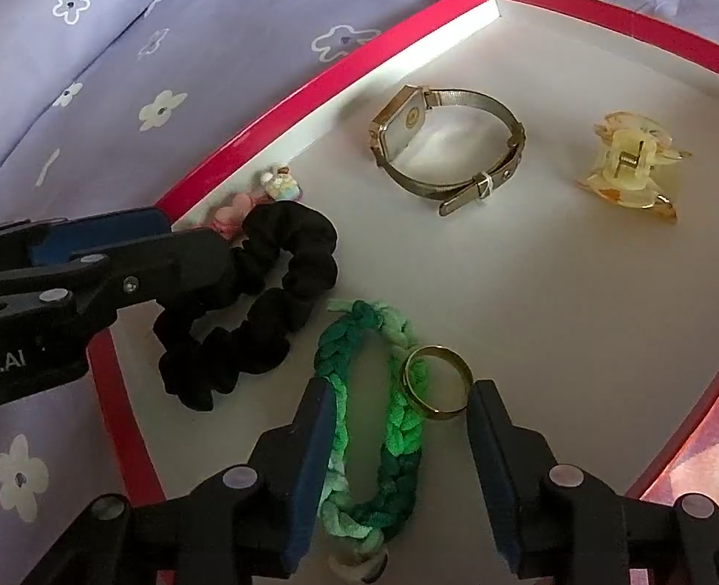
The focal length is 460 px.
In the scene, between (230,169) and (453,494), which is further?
(230,169)

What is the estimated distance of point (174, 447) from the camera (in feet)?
0.52

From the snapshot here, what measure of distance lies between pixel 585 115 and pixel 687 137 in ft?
0.15

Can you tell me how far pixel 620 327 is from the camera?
0.406ft

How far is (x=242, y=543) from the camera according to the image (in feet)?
0.21

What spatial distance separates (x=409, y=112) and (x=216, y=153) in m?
0.09

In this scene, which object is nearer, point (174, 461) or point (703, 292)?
point (703, 292)

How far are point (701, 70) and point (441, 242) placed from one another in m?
0.15

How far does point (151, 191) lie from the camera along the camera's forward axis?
0.25 meters

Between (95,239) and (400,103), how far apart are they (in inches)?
5.33

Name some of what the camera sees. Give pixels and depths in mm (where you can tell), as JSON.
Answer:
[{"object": "green braided bracelet", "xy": [402, 433]}, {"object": "gold watch", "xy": [402, 129], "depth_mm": 190}, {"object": "gold ring", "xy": [437, 349]}, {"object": "shallow red-rimmed tray", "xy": [646, 22], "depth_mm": 155}, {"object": "black scrunchie", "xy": [298, 240], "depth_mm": 170}]

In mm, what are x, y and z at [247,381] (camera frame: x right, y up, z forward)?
(-41, -33, 162)

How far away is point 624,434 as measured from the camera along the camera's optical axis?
0.352 feet

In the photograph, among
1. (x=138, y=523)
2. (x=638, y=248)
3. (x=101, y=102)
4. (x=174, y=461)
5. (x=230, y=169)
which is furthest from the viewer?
(x=101, y=102)

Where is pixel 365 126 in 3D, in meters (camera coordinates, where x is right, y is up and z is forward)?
(0.002, 0.082, 0.215)

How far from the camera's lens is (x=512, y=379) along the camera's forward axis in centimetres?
13.0

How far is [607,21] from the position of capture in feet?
0.57

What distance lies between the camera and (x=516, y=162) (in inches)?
6.52
